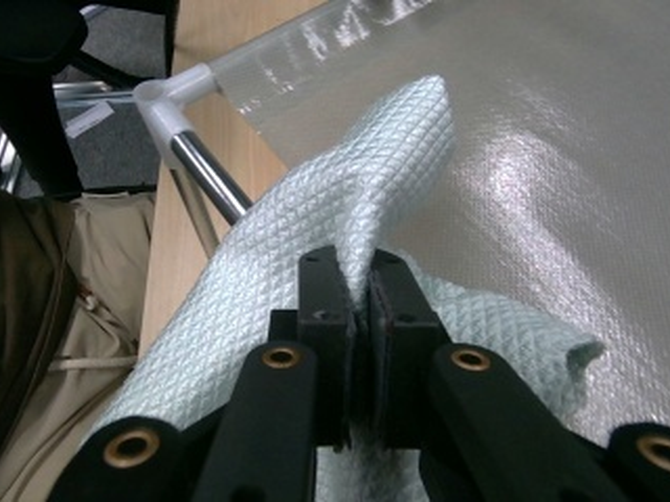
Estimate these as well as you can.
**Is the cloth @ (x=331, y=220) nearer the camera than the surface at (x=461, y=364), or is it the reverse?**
surface at (x=461, y=364)

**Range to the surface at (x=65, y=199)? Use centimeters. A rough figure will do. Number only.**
55

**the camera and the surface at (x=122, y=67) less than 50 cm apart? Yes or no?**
no

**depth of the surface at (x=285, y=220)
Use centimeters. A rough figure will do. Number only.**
12

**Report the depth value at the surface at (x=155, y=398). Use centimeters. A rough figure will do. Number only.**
8

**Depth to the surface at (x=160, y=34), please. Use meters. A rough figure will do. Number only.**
1.39

